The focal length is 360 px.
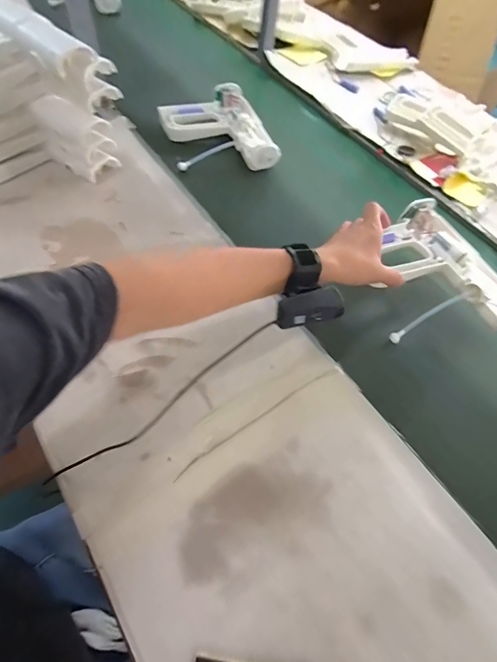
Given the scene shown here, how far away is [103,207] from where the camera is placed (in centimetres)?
58.6

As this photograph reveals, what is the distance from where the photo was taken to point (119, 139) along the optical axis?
0.608 m

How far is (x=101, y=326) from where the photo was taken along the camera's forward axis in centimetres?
29.2

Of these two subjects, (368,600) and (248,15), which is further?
(248,15)

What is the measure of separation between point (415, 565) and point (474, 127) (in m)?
0.866

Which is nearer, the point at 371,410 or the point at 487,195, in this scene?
the point at 371,410

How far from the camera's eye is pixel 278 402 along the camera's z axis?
17.32 inches

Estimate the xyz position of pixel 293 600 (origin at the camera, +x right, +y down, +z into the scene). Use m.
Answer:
(0.043, 0.257, 0.342)

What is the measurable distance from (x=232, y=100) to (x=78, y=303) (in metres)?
0.672

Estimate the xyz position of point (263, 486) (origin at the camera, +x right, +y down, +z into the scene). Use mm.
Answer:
(17, 170, 394)

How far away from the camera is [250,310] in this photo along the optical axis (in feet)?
1.600

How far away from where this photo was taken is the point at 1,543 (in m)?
0.414

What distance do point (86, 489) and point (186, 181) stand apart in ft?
1.774

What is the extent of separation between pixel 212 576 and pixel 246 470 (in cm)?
10.3

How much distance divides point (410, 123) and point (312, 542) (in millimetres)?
765

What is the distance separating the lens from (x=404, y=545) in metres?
0.368

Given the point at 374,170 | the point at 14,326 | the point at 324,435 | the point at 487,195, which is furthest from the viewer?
the point at 374,170

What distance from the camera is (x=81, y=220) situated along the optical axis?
0.575 meters

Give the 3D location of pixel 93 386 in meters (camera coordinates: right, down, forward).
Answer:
(-0.180, 0.065, 0.419)

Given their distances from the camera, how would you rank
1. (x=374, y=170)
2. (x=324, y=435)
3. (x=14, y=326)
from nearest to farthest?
(x=14, y=326) < (x=324, y=435) < (x=374, y=170)

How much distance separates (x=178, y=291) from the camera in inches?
14.30

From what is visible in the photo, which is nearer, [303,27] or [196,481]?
[196,481]

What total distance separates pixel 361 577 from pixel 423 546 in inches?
2.86
